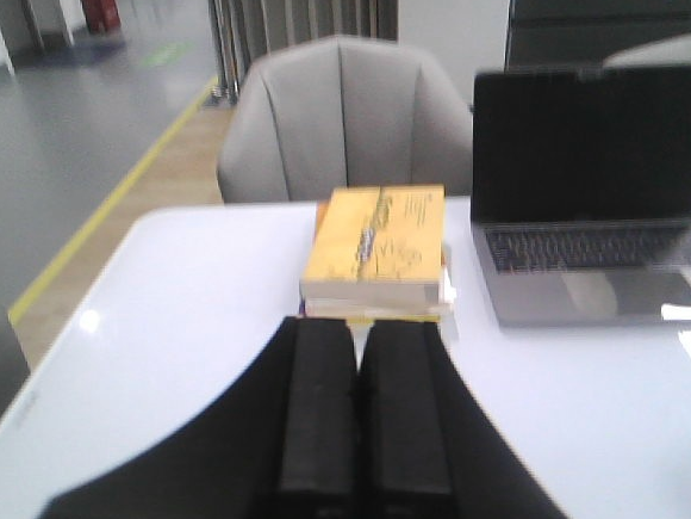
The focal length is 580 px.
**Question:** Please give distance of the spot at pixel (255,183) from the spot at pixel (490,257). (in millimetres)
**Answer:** Roughly 501 millimetres.

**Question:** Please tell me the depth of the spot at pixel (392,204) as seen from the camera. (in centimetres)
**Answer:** Roughly 72.8 centimetres.

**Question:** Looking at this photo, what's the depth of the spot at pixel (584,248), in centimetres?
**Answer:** Roughly 72.1 centimetres.

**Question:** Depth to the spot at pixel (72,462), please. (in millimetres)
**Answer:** Roughly 515 millimetres.

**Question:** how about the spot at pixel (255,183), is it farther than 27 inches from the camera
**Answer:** Yep.

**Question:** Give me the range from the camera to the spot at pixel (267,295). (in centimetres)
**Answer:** Roughly 69.6 centimetres.

